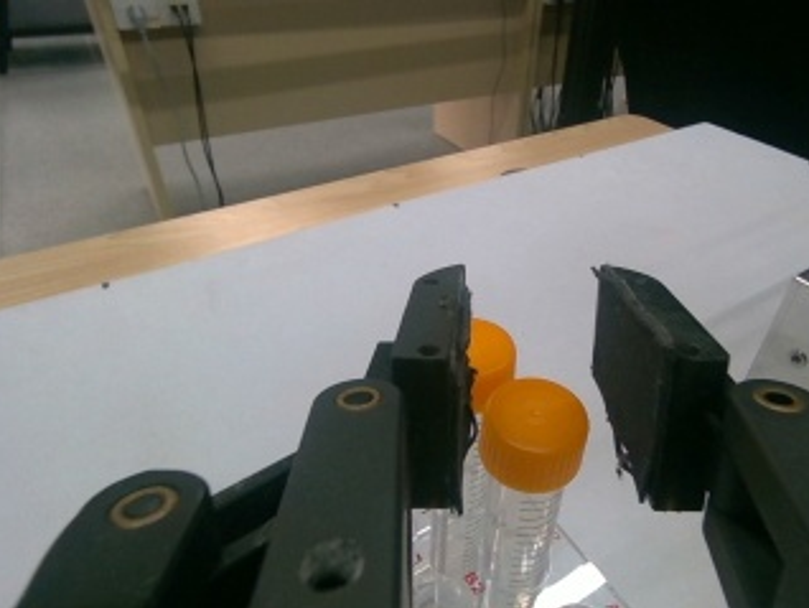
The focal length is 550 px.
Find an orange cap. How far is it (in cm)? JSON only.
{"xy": [532, 431], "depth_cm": 10.4}
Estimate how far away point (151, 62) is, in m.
1.278
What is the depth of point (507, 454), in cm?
10.3
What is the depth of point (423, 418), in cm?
7.8
